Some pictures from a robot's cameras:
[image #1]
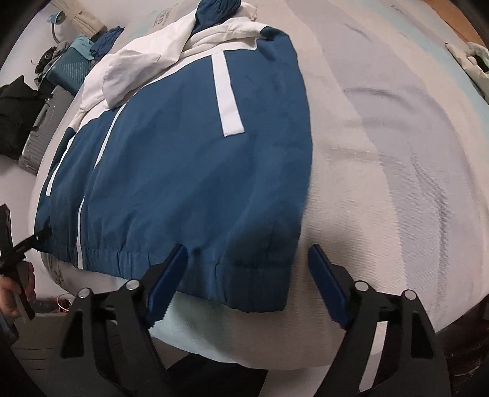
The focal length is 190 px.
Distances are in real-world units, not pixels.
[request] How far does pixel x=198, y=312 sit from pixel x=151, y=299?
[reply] about 85 mm
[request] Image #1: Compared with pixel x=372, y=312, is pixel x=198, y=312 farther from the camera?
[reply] yes
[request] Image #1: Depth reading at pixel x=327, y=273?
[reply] about 84 mm
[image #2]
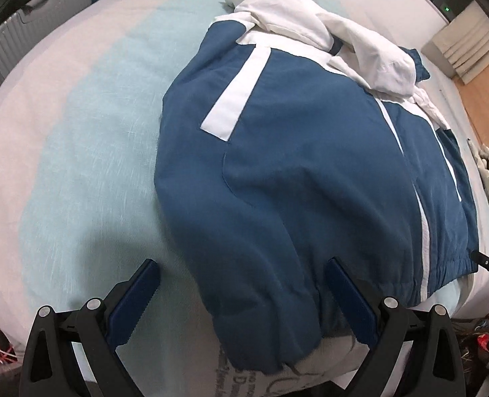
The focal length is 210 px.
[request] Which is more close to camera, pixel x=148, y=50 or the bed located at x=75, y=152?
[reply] the bed located at x=75, y=152
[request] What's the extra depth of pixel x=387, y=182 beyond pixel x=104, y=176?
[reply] about 21 mm
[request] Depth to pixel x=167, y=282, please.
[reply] about 100 mm
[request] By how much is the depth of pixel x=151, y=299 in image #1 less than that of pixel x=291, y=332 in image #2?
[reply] 27 mm
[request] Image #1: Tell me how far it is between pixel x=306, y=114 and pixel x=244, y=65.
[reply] about 110 mm
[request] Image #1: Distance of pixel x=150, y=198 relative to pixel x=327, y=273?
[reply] about 145 mm
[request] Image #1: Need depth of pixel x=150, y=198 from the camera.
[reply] about 146 mm
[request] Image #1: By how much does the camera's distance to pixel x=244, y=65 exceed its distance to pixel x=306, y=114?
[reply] about 40 mm
